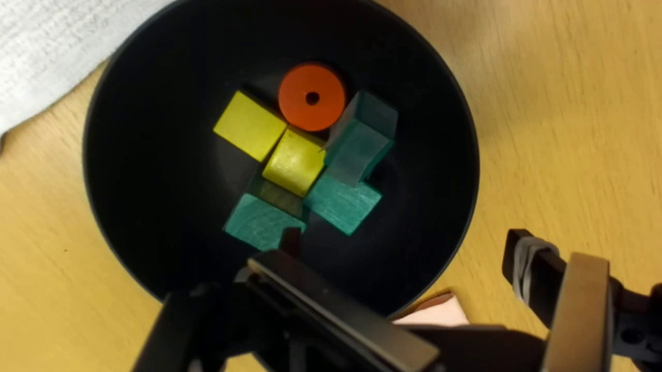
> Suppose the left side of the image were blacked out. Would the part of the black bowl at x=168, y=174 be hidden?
yes
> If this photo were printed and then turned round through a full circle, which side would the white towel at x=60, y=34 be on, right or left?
left
